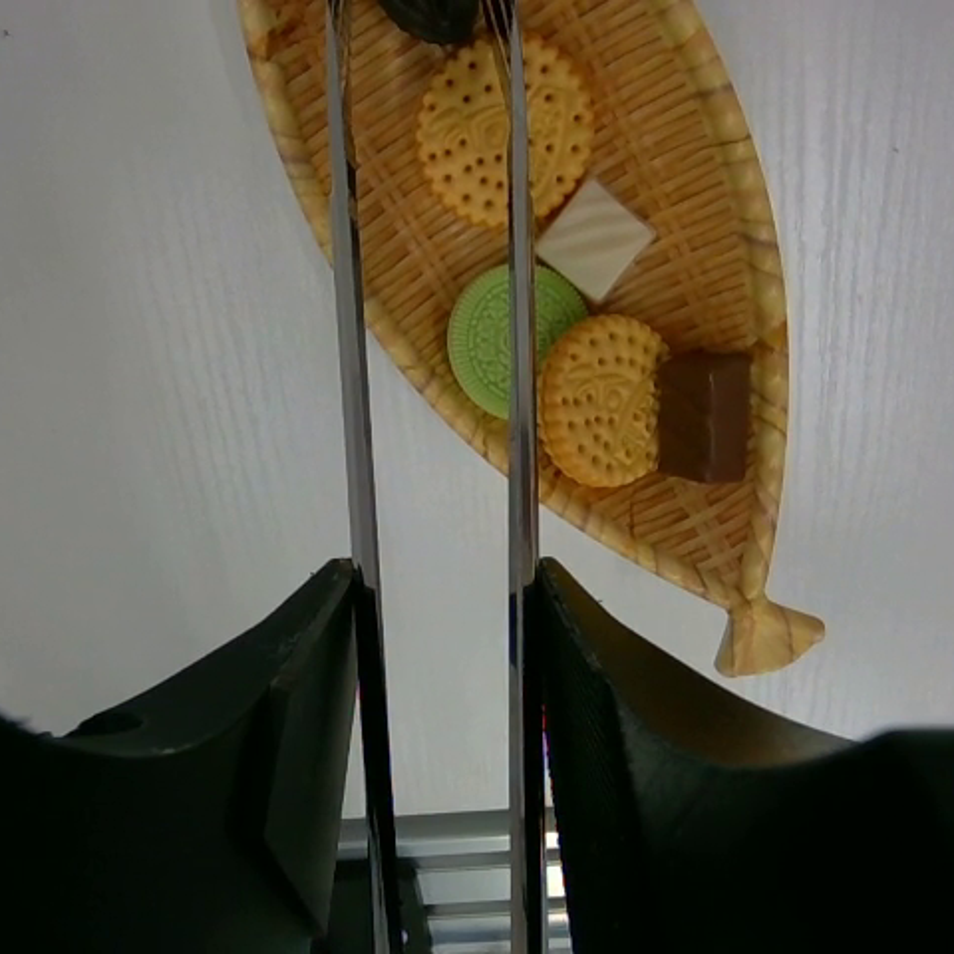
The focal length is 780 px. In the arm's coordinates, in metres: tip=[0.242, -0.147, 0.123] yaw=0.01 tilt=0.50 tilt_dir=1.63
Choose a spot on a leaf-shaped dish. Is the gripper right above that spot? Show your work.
Leaf-shaped dish: at (676, 158)
Where the gripper would land: (452, 443)
Error right in the image ≈ 0.059 m
Error up in the image ≈ 0.075 m
Image right, in the arm's axes = (cos(yaw), sin(yaw)) = (cos(0.01), sin(0.01)) = (1.000, 0.010)
Image up, in the arm's axes = (-sin(yaw), cos(yaw)) = (-0.010, 1.000)
Move = error right · image right + error up · image up = 0.059 · (1.000, 0.010) + 0.075 · (-0.010, 1.000) = (0.058, 0.076) m
New position = tip + move = (0.242, -0.147) + (0.058, 0.076) = (0.300, -0.071) m
Length of the move = √(0.058² + 0.076²) = 0.096 m
Lined up (within 0.02 m)? 0.096 ≥ 0.02, so no
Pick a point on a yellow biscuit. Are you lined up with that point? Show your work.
Yellow biscuit: at (597, 398)
Where the gripper would land: (452, 443)
Error right in the image ≈ 0.040 m
Error up in the image ≈ 0.014 m
Image right, in the arm's axes = (cos(yaw), sin(yaw)) = (cos(0.01), sin(0.01)) = (1.000, 0.010)
Image up, in the arm's axes = (-sin(yaw), cos(yaw)) = (-0.010, 1.000)
Move = error right · image right + error up · image up = 0.040 · (1.000, 0.010) + 0.014 · (-0.010, 1.000) = (0.040, 0.014) m
New position = tip + move = (0.242, -0.147) + (0.040, 0.014) = (0.282, -0.133) m
Length of the move = √(0.040² + 0.014²) = 0.042 m
Lined up (within 0.02 m)? 0.042 ≥ 0.02, so no
